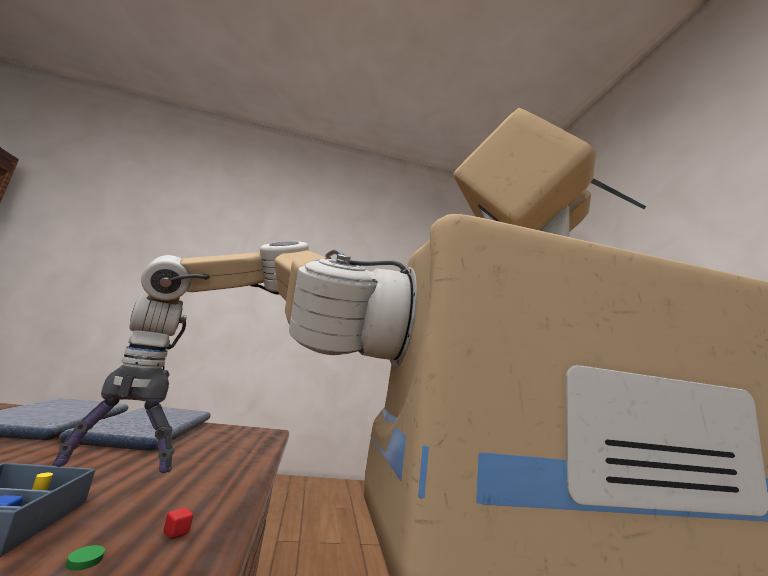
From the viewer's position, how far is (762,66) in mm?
1621

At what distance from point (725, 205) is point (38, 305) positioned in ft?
16.64

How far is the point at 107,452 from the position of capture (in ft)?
2.90

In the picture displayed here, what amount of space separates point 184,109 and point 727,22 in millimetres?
4461

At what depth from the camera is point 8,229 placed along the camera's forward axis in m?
2.93

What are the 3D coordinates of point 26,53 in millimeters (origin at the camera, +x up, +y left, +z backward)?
(2246, 3424, -3057)

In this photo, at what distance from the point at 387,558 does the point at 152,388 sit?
0.47m

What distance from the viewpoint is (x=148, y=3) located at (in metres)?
2.43

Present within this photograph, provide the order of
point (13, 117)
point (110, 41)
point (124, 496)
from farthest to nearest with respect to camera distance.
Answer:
point (13, 117) > point (110, 41) > point (124, 496)

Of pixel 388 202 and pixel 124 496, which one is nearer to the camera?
pixel 124 496

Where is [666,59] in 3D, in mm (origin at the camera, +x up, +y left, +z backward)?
(1541, -1905, -2152)

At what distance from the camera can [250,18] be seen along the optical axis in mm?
2433

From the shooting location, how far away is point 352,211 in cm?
362.6

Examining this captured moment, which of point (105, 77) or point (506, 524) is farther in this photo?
point (105, 77)

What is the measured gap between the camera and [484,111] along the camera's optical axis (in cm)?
299.9

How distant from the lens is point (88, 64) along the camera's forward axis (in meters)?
3.09

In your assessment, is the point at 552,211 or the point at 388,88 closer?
the point at 552,211

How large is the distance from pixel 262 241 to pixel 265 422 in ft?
5.93

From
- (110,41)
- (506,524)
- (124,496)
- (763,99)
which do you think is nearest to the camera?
(506,524)

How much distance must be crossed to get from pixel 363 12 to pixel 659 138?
7.225 feet

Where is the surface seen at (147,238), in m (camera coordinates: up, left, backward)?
(0.488, 2.333, -3.149)

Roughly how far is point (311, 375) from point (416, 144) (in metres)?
2.74

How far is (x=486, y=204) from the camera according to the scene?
0.42m
